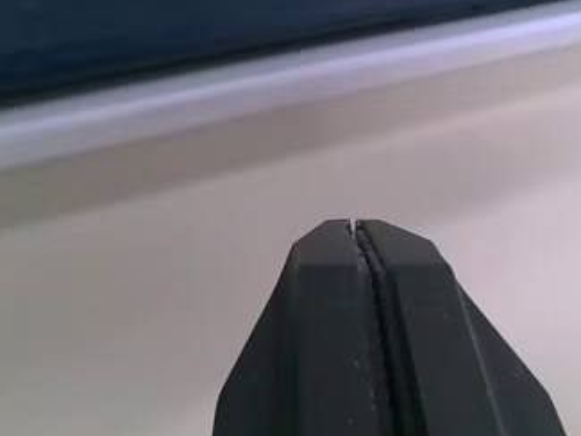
What's the depth to the white box located at column 265, row 88? (in cm) Digits only. Answer: 12.2
How far is point column 319, row 343 from where the picture was taken? (in cm) Digits only. Answer: 6.7
closer one? point column 397, row 49 / point column 56, row 125 Answer: point column 56, row 125
Straight-line distance, point column 555, row 102 to the white box located at column 265, row 88? (in cm) Digits only. Answer: 7.4
